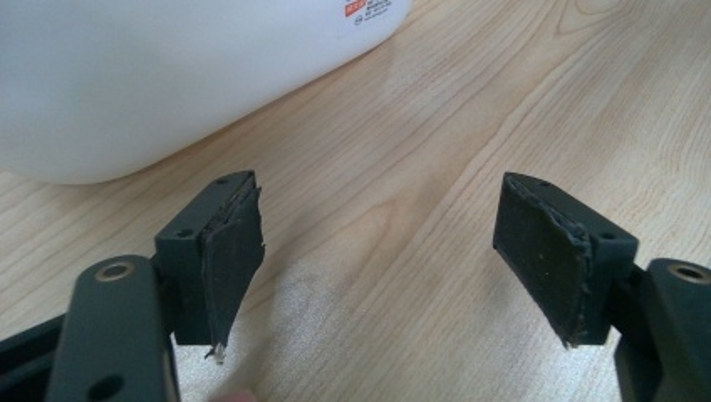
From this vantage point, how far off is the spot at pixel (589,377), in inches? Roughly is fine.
4in
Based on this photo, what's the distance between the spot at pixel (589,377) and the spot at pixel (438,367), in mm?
48mm
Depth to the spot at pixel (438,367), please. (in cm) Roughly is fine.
11cm
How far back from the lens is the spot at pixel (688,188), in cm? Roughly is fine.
15cm
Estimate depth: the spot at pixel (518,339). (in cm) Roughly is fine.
11cm
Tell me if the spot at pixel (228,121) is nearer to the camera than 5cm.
no
